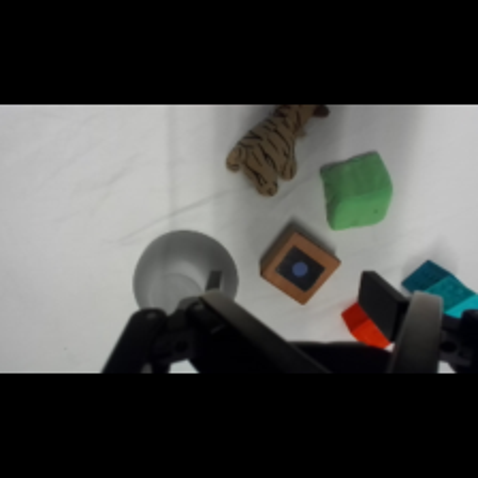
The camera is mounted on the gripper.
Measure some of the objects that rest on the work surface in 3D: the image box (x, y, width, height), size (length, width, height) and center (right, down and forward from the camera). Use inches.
1. tiger plush toy: [226, 105, 103, 91]; [5.6, 3.2, 3.0]; [2.3, -5.0, 13.6] in
2. green block: [320, 154, 73, 76]; [3.9, 3.3, 1.9]; [6.5, -2.6, 14.6] in
3. teal block: [403, 260, 49, 32]; [2.2, 0.5, 1.7]; [11.3, 2.4, 15.7] in

